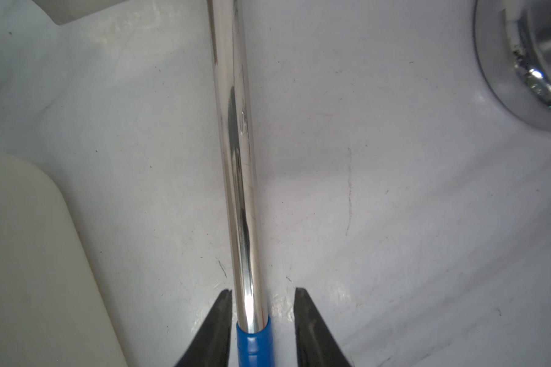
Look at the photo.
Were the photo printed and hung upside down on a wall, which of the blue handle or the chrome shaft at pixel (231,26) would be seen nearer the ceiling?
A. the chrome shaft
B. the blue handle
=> B. the blue handle
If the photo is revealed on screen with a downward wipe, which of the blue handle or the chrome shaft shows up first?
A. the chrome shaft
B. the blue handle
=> A. the chrome shaft
